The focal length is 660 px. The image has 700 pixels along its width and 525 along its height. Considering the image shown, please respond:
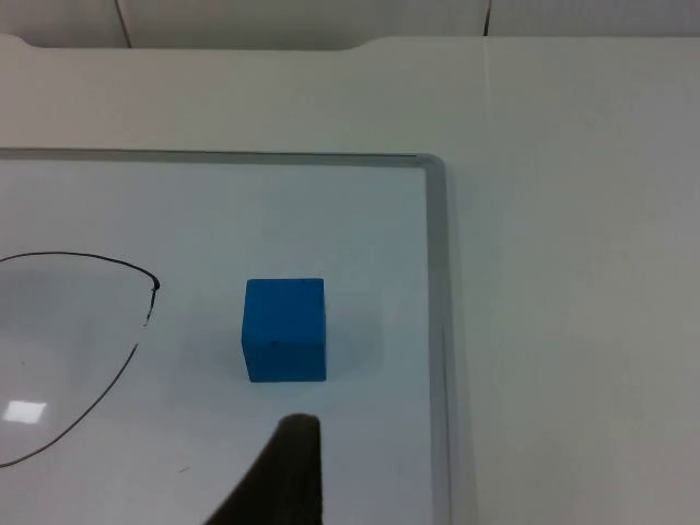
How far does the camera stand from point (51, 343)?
18.19 inches

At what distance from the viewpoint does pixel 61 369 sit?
0.449 meters

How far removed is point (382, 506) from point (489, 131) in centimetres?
34.3

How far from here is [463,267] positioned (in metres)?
0.487

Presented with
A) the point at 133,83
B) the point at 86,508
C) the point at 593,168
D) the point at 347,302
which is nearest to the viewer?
the point at 86,508

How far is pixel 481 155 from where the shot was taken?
0.562 metres

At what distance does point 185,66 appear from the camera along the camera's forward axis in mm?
669

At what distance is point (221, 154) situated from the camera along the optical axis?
0.579 metres

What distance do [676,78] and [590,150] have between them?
0.444 ft

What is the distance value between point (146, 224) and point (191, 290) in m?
0.083

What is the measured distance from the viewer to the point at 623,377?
423 mm

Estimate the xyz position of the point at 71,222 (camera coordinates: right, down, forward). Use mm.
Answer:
(-222, -47, 537)

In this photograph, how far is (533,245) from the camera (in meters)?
0.496

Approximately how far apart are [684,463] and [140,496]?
0.314 m

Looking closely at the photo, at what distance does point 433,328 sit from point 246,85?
33.0cm

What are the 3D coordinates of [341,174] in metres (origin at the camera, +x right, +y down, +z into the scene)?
(-0.006, -0.089, 0.555)

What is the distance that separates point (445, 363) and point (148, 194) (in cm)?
28.6

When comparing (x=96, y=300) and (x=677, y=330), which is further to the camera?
(x=96, y=300)

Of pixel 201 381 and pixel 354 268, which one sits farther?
pixel 354 268

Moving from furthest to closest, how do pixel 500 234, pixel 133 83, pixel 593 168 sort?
pixel 133 83, pixel 593 168, pixel 500 234

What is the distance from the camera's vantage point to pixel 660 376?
42.3 centimetres

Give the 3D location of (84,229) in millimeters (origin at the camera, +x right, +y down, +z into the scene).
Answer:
(-209, -42, 532)

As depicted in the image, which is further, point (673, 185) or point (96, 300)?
point (673, 185)
